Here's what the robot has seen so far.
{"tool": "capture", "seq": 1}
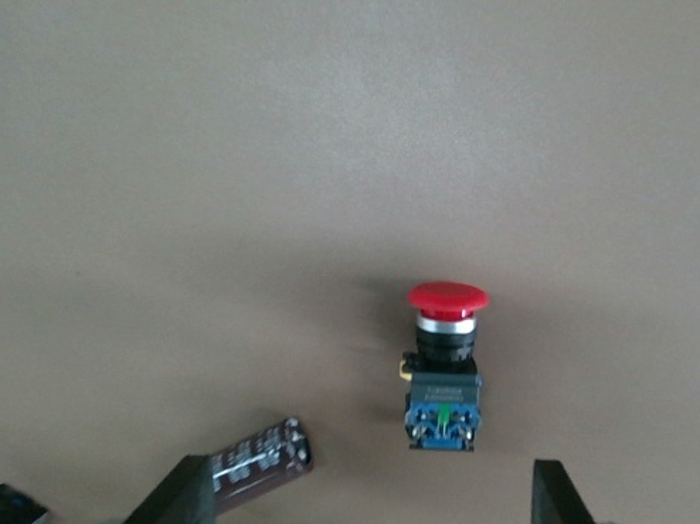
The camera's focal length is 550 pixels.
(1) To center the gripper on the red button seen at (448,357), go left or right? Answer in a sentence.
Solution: That's right.
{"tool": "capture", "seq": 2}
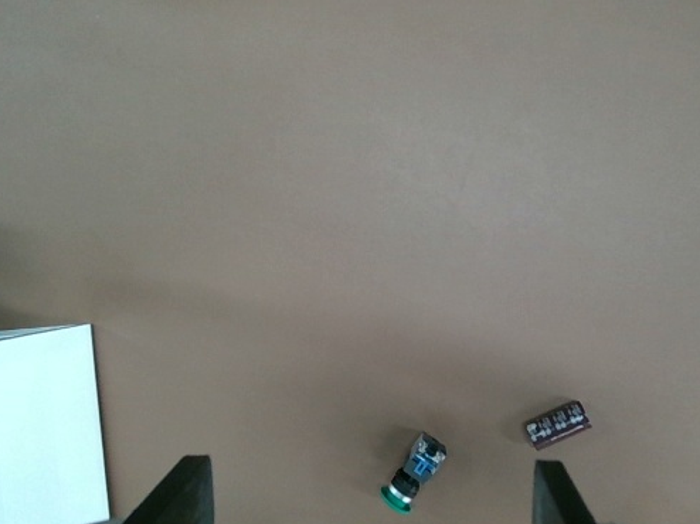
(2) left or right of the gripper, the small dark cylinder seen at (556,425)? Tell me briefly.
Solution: Right!
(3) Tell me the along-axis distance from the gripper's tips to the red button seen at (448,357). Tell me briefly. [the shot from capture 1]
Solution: Around 0.100 m forward.
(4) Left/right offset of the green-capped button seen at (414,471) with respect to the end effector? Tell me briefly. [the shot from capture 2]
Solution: Estimate: 0.014 m right.
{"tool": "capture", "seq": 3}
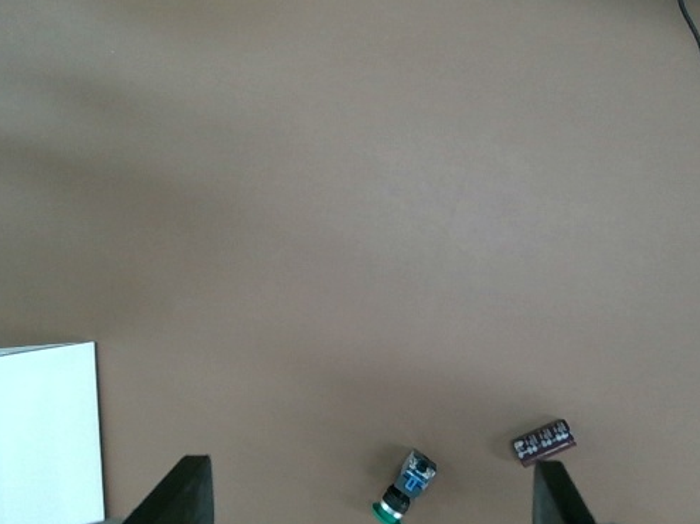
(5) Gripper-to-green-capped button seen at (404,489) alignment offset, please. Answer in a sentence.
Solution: Go 0.004 m right and 0.214 m down.
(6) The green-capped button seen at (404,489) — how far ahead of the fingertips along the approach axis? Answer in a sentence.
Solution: I'd say 0.391 m.
